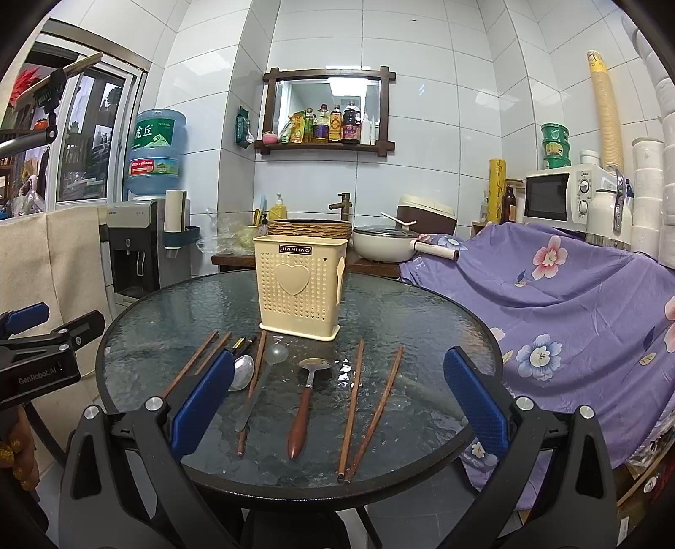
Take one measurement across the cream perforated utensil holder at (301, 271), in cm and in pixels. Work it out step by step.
Actual span ≈ 13.9 cm
Opposite edges: (257, 284), (341, 290)
Span in pixels = √((341 - 257)² + (290 - 284)²) = 84 px
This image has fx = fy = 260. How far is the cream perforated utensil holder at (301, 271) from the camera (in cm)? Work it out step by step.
Distance = focal length × actual span / span in pixels = 260 × 13.9 / 84 = 43.0 cm
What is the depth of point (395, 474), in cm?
16.9
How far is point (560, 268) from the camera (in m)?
0.588
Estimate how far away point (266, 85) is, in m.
1.255
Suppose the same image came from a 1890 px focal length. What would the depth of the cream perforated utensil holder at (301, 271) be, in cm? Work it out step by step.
Distance = focal length × actual span / span in pixels = 1890 × 13.9 / 84 = 312.8 cm
